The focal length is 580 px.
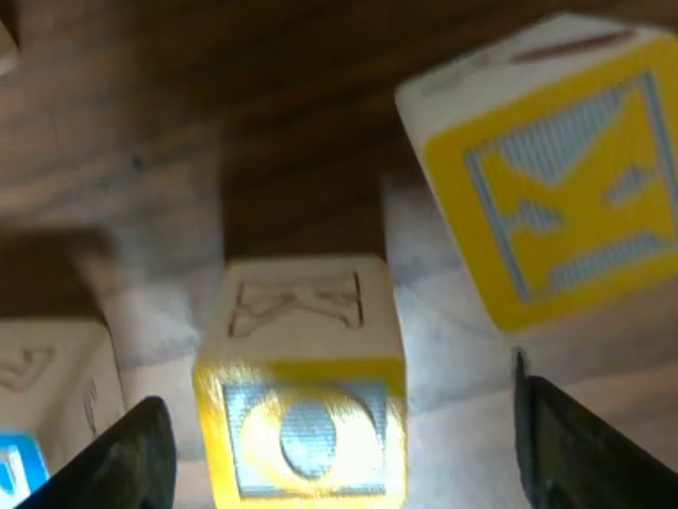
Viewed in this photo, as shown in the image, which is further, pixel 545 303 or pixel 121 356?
pixel 121 356

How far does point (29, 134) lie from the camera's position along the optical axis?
0.314 ft

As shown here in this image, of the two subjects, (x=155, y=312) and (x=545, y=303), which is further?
(x=155, y=312)

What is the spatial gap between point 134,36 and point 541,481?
9.3 centimetres

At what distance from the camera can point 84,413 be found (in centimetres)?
10.0

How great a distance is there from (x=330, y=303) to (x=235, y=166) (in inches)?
1.14

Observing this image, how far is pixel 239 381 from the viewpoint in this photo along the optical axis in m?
0.08

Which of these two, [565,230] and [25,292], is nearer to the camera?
[565,230]

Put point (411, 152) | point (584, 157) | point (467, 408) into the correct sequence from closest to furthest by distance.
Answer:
point (584, 157) → point (411, 152) → point (467, 408)

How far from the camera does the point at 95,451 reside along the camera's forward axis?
0.08m

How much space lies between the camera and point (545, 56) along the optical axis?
0.07 m

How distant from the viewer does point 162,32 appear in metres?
0.09

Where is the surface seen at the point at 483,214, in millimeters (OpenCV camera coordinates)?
(17, -5, 69)

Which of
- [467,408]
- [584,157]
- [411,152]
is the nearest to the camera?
[584,157]

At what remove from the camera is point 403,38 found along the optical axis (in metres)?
0.09

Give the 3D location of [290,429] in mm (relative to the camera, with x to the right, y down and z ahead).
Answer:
(-7, 25, 84)

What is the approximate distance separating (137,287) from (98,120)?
32mm

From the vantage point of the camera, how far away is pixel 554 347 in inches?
4.55

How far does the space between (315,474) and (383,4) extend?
0.237ft

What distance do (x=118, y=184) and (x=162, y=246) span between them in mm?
14

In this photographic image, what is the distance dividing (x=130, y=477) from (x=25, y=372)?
3.2cm

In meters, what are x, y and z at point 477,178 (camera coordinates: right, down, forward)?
(0.016, -0.009, 0.067)

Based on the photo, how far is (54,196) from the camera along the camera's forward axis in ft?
0.33
